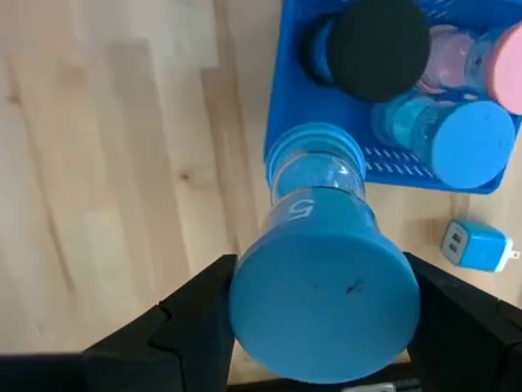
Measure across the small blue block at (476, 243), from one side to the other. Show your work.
Real span ≈ 3.8 cm
Edge pixels: (473, 268), (480, 222)
Apparent span = √((480 - 473)² + (268 - 222)²) = 47 px
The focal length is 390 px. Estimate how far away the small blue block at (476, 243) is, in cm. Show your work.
Distance from the camera = focal length × real span / apparent span = 390 × 3.8 / 47 = 31.5 cm
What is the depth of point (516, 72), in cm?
17.8
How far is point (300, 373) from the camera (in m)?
0.093
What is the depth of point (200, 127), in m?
0.271
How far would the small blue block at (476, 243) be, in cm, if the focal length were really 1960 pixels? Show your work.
Distance from the camera = focal length × real span / apparent span = 1960 × 3.8 / 47 = 158.5 cm
